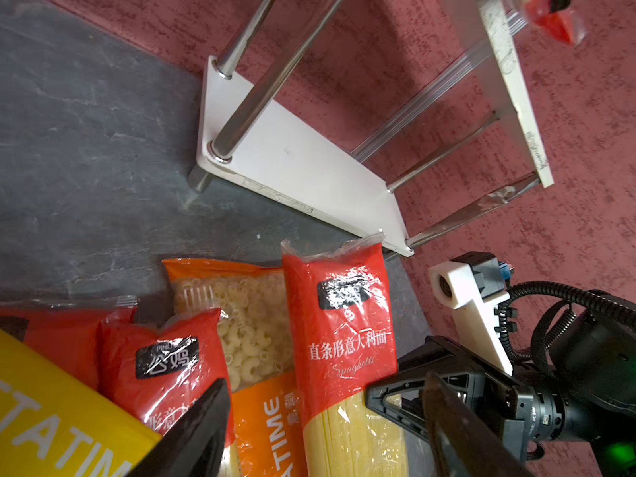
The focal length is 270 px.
The camera depth at the spot at (x=151, y=200) is 30.9 cm.
The camera sees the spot at (x=264, y=453) at a depth of 24.2 cm.
Between the spot at (x=264, y=453) and the spot at (x=64, y=117), the distance is 36.7 cm.
Straight-line distance, the spot at (x=151, y=200) to the spot at (x=440, y=63): 71.2 cm.
In this image, the depth of the spot at (x=440, y=63) is roughly 66.0 cm.
Taking depth into account, the spot at (x=431, y=308) and the spot at (x=439, y=45) are 60.8 cm apart.
Looking through the camera, the spot at (x=439, y=45) is about 61.0 cm away.
